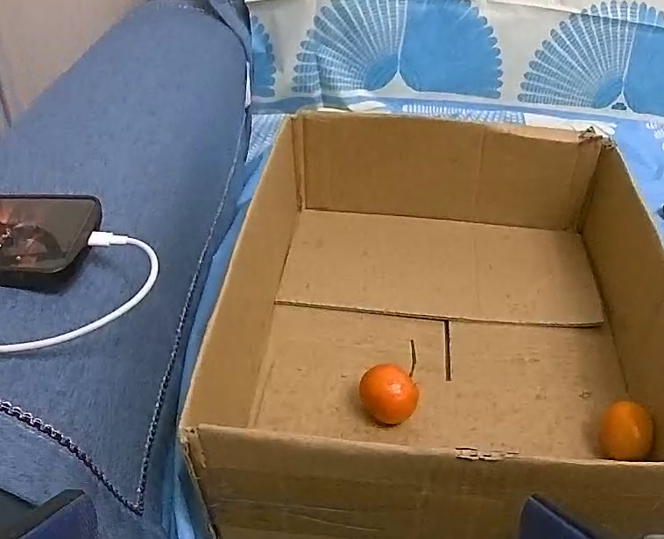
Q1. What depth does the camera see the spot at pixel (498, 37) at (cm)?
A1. 77.4 cm

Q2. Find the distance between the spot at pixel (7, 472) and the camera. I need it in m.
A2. 0.269 m

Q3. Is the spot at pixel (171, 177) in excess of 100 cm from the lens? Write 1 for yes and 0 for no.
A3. 0

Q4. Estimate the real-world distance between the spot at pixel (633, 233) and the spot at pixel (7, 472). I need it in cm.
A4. 44.3 cm

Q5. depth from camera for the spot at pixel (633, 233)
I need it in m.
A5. 0.457 m

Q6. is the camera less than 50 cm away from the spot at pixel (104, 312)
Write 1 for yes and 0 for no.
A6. 1

